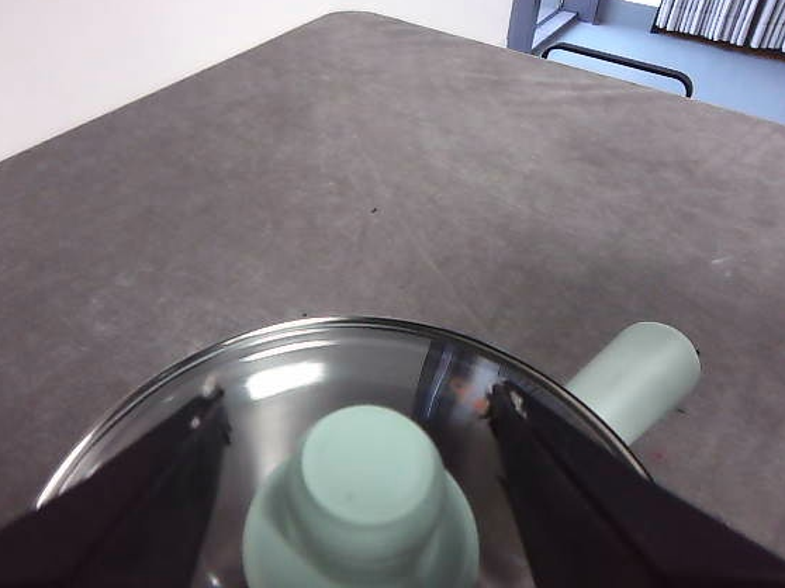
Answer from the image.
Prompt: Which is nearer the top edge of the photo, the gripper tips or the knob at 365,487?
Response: the gripper tips

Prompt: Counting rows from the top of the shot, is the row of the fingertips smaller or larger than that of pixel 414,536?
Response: smaller

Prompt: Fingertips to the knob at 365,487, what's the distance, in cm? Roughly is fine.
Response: roughly 2 centimetres

